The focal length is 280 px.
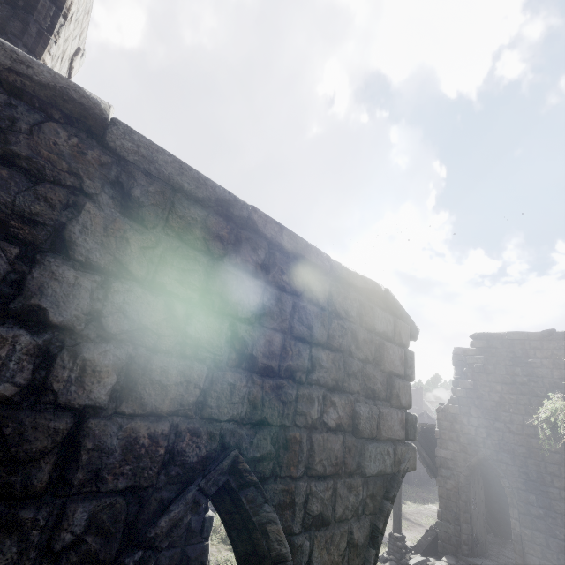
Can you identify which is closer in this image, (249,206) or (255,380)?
(255,380)

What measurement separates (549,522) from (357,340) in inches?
572

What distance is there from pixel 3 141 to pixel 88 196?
464mm

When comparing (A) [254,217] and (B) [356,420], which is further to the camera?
(B) [356,420]

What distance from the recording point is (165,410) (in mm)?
1944

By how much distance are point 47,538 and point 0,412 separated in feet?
2.30

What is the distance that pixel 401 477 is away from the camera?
369cm

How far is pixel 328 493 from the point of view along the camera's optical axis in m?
2.83

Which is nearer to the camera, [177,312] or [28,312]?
[28,312]

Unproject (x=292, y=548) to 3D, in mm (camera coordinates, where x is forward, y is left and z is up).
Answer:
(2443, -88, -2302)

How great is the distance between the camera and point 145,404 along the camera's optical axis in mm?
1868

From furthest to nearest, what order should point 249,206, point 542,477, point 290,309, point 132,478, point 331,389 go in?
1. point 542,477
2. point 331,389
3. point 290,309
4. point 249,206
5. point 132,478

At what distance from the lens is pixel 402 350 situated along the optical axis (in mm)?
4230

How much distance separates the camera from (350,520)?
2969 mm

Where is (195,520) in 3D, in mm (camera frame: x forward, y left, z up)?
(4945, 1522, -4165)

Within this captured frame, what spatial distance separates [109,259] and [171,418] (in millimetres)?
1167

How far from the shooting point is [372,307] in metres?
3.96

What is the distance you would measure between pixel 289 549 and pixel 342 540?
88 centimetres

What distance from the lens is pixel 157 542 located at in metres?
1.75

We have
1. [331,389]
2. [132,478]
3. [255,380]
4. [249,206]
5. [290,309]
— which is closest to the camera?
[132,478]

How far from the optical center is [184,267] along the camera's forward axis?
2.20 meters

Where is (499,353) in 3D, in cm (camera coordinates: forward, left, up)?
(1381, -1060, -347)

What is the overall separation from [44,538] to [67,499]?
0.17m
